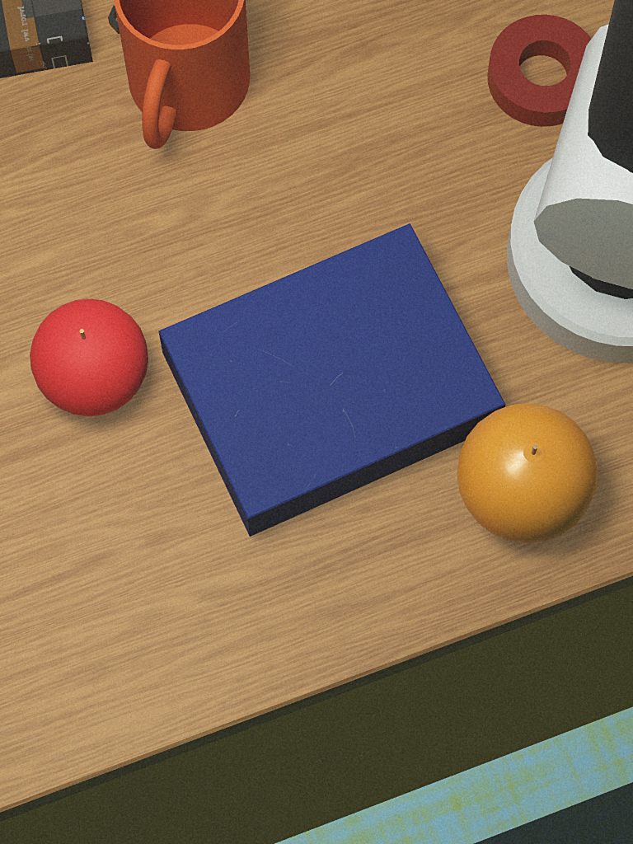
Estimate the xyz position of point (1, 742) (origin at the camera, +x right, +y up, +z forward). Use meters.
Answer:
(-0.178, -0.180, 1.179)

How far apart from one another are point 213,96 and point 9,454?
9.85 inches

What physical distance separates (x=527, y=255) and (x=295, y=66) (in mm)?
204

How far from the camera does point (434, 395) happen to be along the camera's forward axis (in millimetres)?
1208

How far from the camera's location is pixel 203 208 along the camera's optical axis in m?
1.288

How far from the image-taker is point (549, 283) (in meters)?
1.234

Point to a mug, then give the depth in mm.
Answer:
(184,71), 1234 mm

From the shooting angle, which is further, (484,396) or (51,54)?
(51,54)

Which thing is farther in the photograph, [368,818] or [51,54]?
[51,54]

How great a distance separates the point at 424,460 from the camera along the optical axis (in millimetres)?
1234

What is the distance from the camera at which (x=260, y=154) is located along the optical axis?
1.301 m

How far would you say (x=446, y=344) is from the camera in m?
1.218

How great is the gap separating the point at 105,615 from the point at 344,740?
0.689 meters

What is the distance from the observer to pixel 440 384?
3.970 ft

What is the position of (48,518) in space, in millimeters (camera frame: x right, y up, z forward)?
(-157, -56, 1223)

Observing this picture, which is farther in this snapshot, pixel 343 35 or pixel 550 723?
pixel 550 723

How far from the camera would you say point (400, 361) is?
3.986 ft

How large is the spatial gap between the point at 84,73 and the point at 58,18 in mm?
41
